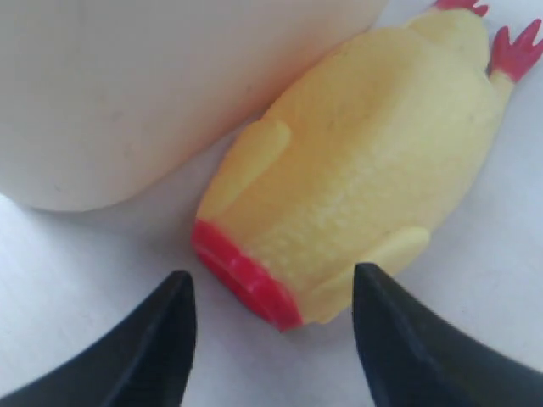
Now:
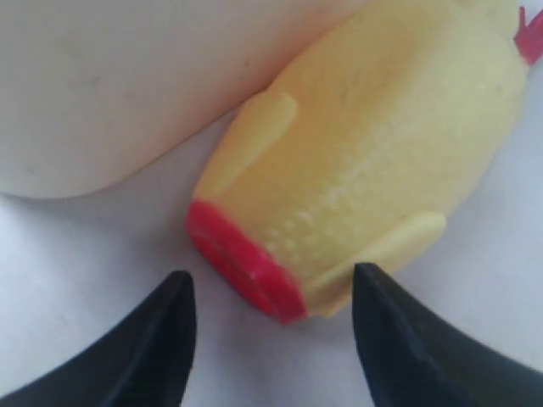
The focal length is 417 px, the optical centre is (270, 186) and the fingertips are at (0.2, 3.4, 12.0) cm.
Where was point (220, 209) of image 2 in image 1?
[220, 229]
